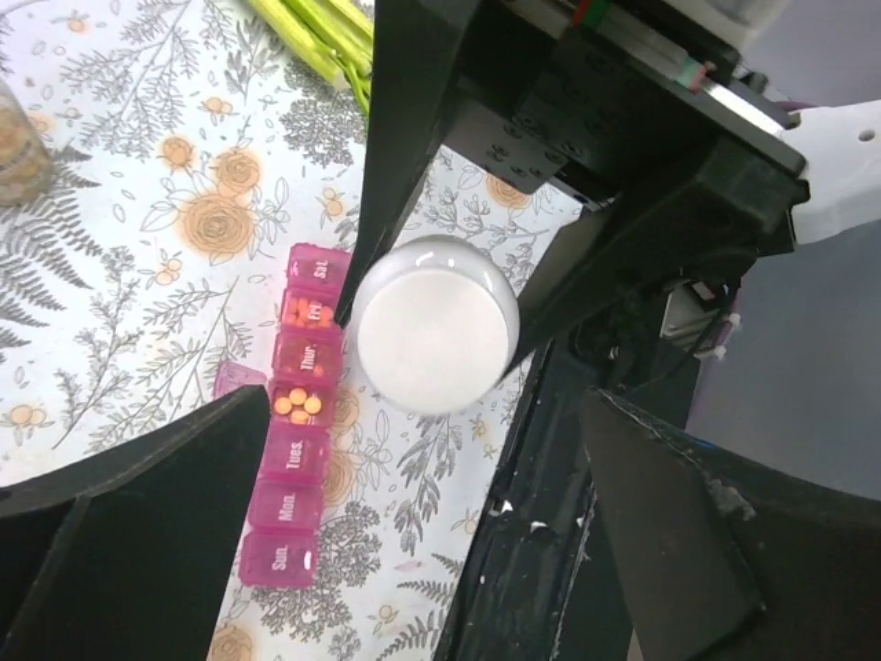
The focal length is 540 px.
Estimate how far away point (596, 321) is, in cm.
41.7
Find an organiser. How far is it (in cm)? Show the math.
Pixel: (280, 547)
Edges: (275, 586), (326, 248)
Span in pixels = √((326 − 275)² + (586 − 248)²) = 342 px
True span ≈ 19.7 cm
Depth = focal length × true span ÷ span in pixels = 540 × 19.7 ÷ 342 = 31.1 cm
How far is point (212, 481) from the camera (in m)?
0.114
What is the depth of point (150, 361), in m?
0.314
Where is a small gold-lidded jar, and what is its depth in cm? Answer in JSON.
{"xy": [25, 164], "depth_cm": 29.1}
